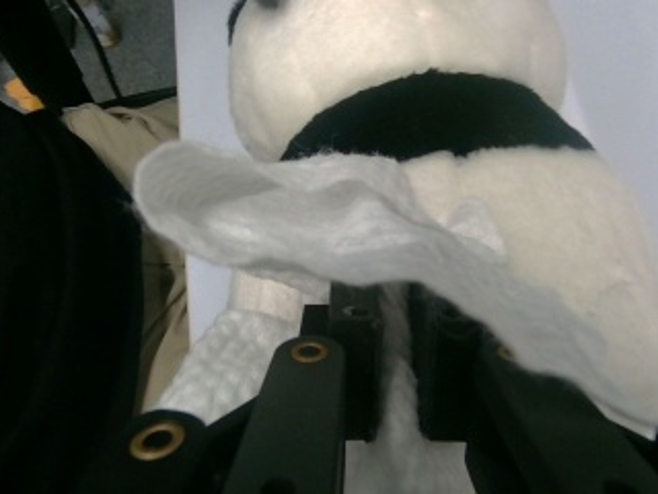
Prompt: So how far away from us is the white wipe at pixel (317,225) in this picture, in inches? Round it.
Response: 4

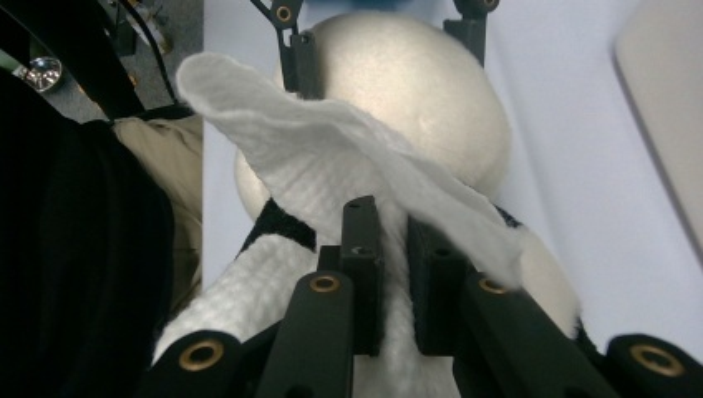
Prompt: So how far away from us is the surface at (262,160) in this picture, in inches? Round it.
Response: 5

